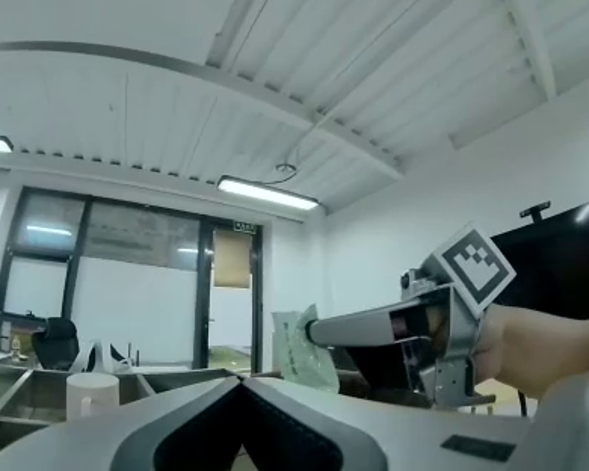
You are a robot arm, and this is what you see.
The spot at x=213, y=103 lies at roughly 181.6 cm from the camera.
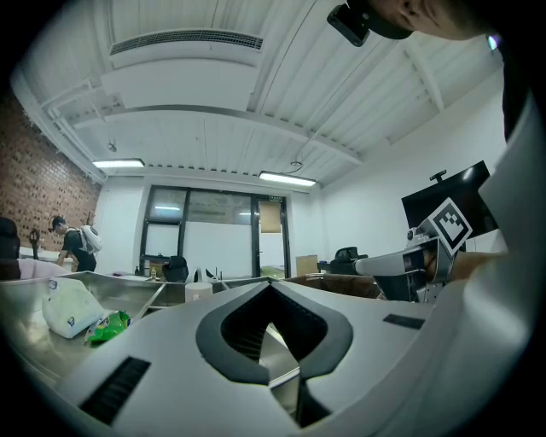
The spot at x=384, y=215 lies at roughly 198.3 cm from the camera.
